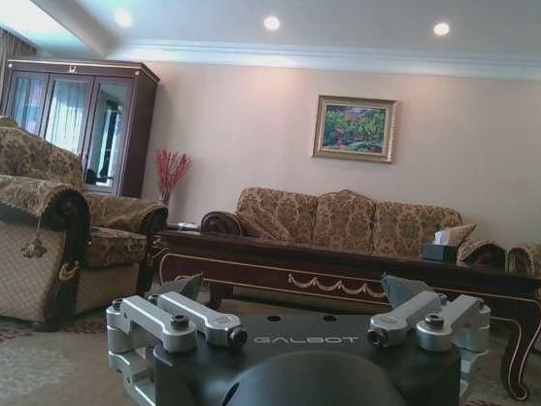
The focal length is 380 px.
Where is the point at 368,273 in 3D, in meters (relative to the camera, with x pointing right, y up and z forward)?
(0.422, -0.303, 1.641)

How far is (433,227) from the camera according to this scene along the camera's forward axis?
326.6 centimetres

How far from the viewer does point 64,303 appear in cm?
177.4

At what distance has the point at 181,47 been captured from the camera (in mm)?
4178

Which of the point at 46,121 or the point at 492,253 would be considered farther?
the point at 46,121

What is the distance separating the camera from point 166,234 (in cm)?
175.3

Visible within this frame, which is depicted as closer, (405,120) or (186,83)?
(405,120)

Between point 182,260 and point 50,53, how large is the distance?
397.1cm

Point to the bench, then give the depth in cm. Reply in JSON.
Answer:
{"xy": [356, 275], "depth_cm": 165.0}

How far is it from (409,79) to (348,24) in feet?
2.824

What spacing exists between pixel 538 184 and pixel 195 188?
3.344 meters

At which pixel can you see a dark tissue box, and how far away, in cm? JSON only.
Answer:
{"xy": [441, 250], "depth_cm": 191.0}

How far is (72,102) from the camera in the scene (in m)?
3.908

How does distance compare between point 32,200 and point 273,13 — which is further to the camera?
point 273,13

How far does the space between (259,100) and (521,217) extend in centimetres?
278.7

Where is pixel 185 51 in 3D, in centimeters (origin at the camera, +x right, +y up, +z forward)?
(-95.1, 168.1, 418.2)

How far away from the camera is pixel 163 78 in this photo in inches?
165.26

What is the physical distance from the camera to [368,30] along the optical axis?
350.3cm

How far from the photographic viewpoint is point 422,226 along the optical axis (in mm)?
3320
